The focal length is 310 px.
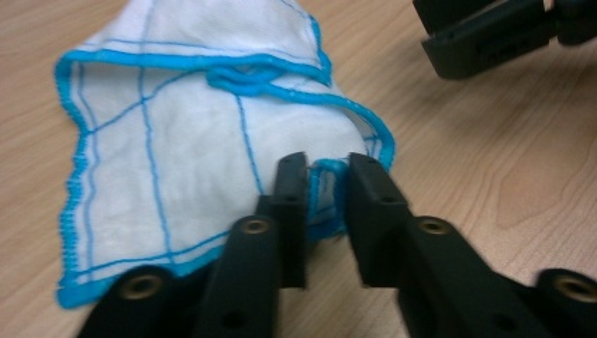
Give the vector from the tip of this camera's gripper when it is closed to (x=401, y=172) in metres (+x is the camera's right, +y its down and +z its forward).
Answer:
(0.039, -0.006, 0.031)

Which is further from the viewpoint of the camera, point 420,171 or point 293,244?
point 420,171

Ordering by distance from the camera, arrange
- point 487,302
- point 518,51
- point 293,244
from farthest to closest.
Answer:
1. point 518,51
2. point 293,244
3. point 487,302

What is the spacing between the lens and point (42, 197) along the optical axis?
14.3cm

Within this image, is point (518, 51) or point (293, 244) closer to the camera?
point (293, 244)

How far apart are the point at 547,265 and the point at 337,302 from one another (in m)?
0.08

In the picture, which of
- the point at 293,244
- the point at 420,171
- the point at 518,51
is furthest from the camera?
the point at 420,171

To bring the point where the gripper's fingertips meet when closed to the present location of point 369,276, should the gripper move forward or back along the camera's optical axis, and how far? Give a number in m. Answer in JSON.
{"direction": "back", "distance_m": 0.036}

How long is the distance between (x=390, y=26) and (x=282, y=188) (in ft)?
0.58

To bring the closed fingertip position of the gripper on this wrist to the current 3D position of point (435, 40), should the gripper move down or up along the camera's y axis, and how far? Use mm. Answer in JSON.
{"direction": "up", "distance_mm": 60}

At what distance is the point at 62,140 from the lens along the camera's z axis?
0.16m

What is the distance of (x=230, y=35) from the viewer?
0.14 metres

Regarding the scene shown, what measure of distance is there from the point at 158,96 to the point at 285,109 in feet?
0.21

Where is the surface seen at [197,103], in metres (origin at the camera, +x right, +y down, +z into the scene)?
(-0.045, -0.029, 0.135)

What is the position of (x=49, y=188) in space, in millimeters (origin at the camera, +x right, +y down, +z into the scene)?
(-119, 9, 146)

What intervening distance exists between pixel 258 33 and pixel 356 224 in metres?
0.10

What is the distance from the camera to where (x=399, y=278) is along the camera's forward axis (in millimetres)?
73

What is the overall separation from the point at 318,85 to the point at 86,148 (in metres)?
0.12

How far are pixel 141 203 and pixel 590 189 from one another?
19.9cm

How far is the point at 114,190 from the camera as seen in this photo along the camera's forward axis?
0.442 ft

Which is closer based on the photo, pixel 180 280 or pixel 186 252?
pixel 180 280

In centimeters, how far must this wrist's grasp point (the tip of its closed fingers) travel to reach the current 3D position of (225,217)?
4.0

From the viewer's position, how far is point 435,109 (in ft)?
0.54

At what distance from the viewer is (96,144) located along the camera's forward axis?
15.2cm

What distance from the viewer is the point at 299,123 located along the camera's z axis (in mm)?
126

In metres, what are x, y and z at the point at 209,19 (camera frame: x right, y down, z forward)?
(-0.040, -0.068, 0.137)

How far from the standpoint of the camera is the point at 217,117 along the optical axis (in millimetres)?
131
